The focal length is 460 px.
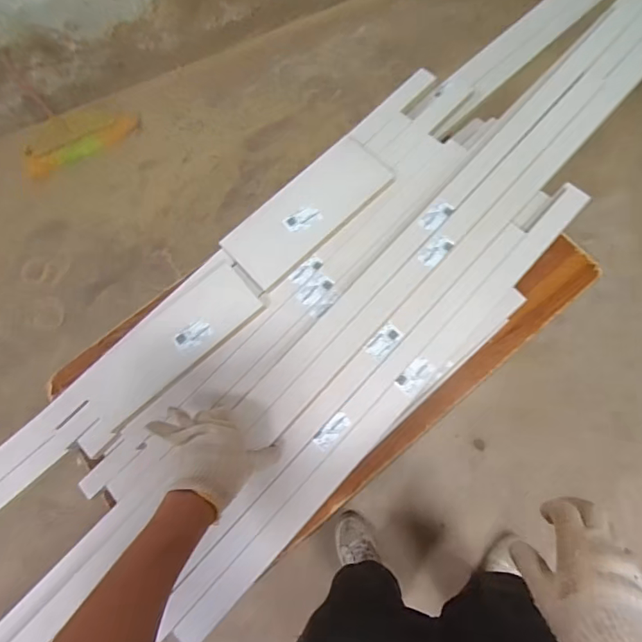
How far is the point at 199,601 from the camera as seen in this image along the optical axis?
0.665 m

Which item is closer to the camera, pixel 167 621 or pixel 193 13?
pixel 167 621

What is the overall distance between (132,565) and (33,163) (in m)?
1.746

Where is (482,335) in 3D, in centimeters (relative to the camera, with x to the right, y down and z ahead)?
(26.1, 2.2, 71.0)

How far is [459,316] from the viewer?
69.7 centimetres

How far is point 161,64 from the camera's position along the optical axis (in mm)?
1735

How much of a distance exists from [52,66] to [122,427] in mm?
1437

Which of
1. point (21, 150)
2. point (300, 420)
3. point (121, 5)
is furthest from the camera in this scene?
point (21, 150)

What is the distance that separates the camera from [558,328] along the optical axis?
136.6 centimetres

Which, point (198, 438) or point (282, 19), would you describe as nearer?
point (198, 438)

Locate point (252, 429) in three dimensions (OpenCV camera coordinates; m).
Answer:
(-0.095, 0.156, 0.686)

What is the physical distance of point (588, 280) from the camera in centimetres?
76.8

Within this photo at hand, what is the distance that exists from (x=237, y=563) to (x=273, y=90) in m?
1.632

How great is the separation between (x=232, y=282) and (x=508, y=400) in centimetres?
99.0

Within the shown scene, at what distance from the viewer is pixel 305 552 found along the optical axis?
1.291 meters

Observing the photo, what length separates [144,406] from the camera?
2.465ft

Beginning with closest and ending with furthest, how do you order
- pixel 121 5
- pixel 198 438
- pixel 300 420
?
pixel 198 438
pixel 300 420
pixel 121 5

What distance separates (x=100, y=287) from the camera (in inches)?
69.20

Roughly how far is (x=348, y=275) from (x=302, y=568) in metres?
0.913

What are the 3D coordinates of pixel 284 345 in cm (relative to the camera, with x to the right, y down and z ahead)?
(-5.4, 3.6, 73.1)

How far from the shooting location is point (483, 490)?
1.328m

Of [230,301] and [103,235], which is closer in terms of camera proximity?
[230,301]

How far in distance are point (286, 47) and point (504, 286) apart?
153.8cm
